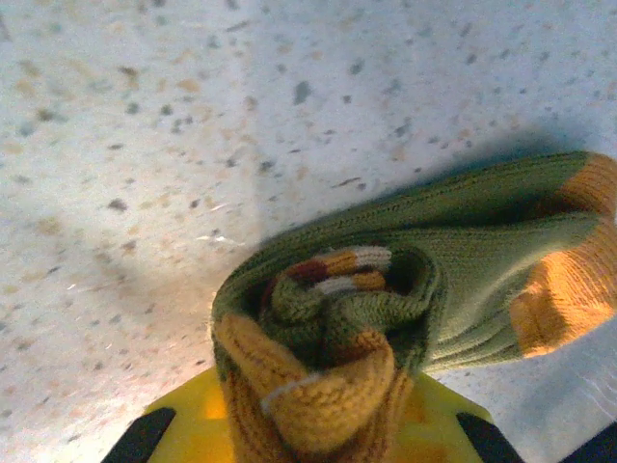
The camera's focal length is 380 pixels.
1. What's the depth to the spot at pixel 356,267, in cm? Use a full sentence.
In camera coordinates, the spot at pixel 356,267 has a depth of 9 centimetres.
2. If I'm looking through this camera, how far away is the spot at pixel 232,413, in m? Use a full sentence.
The distance between the lens and the spot at pixel 232,413 is 0.06 metres.
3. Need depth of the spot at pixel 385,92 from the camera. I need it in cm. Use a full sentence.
Relative to the camera, the spot at pixel 385,92 sits at a depth of 8 centimetres.
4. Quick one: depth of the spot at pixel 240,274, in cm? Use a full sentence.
The spot at pixel 240,274 sits 9 centimetres from the camera.
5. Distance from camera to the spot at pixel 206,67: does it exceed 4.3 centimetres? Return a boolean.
True
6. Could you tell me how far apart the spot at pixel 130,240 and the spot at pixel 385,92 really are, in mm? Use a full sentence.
Measured point to point, the spot at pixel 130,240 and the spot at pixel 385,92 are 60 millimetres apart.
